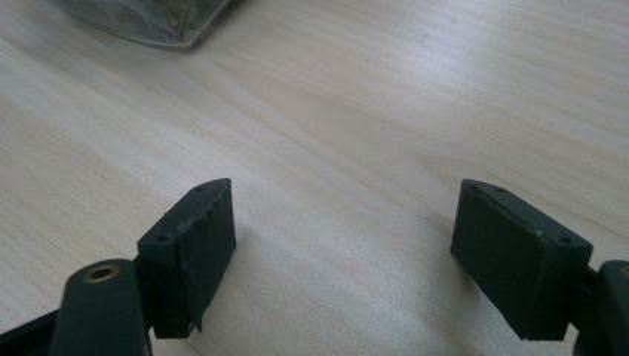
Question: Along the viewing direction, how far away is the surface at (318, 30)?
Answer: Approx. 15.6 cm.

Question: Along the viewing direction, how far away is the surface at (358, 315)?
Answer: Approx. 9.6 cm.

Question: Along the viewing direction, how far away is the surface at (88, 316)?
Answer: Approx. 4.8 cm.

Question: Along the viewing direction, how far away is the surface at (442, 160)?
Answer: Approx. 12.0 cm.

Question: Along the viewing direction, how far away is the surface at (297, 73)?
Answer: Approx. 14.3 cm.

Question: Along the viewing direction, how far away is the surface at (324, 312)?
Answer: Approx. 9.6 cm.

